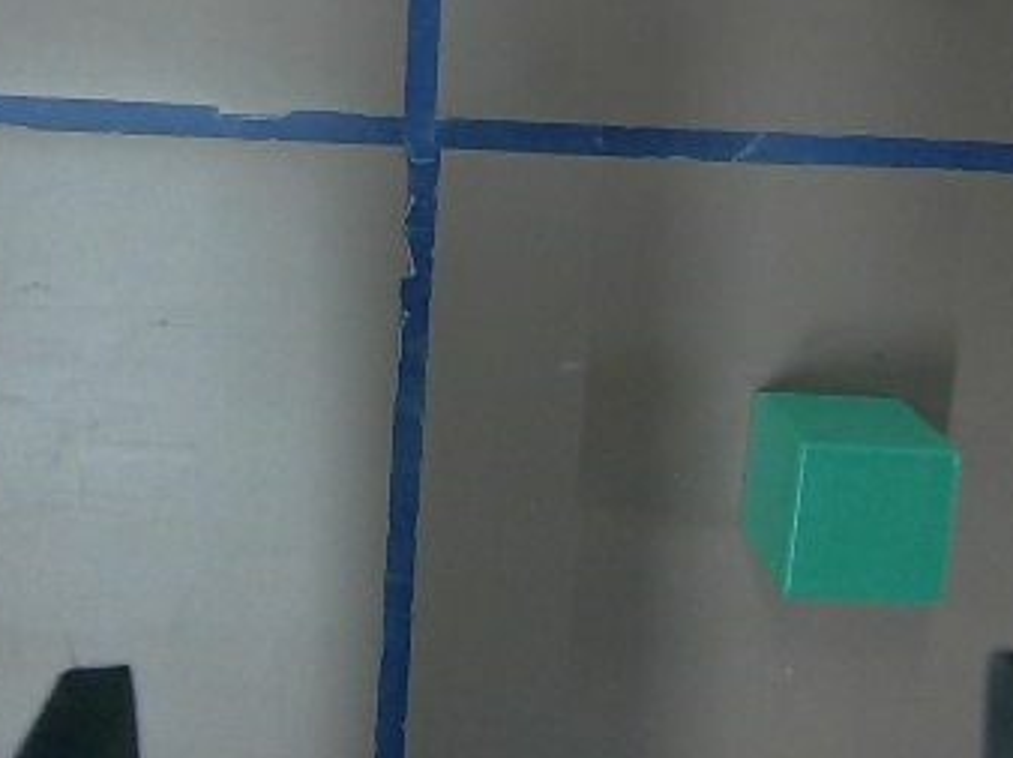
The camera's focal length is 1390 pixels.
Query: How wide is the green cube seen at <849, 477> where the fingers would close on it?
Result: 2.5 inches
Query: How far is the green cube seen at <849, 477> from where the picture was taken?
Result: 16.1 inches
